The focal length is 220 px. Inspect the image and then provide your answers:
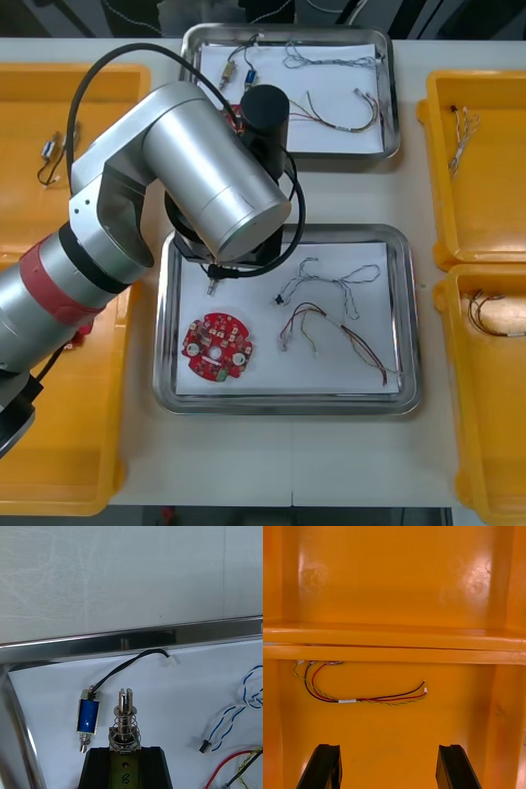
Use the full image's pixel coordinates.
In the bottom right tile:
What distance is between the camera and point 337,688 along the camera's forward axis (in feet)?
0.987

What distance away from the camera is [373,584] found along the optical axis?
10.95 inches

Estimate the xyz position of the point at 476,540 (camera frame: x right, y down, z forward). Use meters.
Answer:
(0.107, -0.152, 0.275)

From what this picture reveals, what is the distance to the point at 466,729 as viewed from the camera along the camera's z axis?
1.061 feet

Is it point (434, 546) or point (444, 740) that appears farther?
point (444, 740)

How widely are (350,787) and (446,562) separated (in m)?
0.351

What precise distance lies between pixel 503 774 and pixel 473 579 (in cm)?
26.4

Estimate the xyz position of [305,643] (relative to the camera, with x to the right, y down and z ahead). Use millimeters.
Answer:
(-95, -15, 226)

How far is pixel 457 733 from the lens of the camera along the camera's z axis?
0.324m

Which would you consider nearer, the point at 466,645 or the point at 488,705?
the point at 466,645

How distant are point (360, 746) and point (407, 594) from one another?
22.5 centimetres

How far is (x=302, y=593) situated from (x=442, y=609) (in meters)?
0.187

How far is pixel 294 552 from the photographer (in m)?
0.265

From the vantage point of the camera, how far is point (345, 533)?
0.264 meters

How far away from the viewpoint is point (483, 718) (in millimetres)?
322

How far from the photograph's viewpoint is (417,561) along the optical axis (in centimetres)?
27.6

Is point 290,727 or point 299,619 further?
point 290,727
